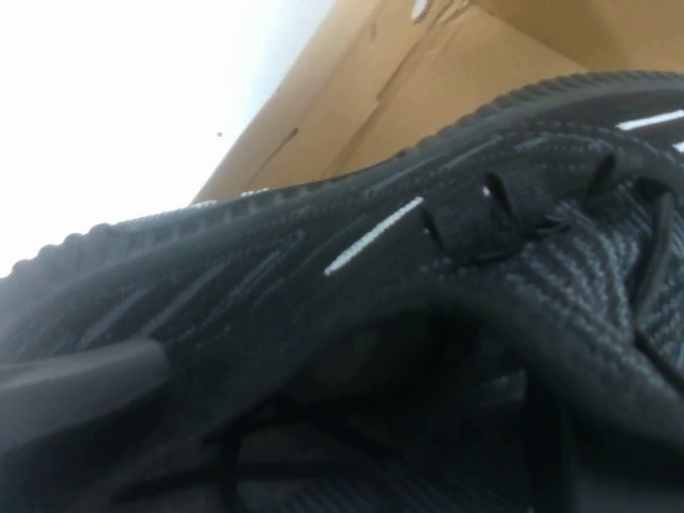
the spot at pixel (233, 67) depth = 0.42m
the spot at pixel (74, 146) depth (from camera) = 0.43m
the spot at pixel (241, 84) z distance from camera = 0.42m
